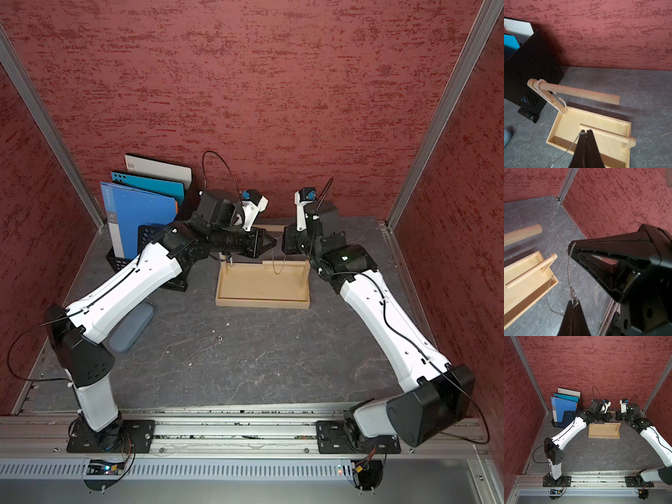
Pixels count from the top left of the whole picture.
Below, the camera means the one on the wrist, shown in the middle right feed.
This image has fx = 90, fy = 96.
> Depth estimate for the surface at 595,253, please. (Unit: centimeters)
It's roughly 10.0cm from the lens.
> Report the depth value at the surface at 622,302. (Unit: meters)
That's 0.108m.
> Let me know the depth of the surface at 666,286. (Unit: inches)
That's 3.3in.
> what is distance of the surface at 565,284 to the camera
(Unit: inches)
Close to 16.8in.
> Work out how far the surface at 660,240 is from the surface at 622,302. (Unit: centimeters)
It comes to 6.7cm.
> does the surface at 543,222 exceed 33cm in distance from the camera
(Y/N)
Y
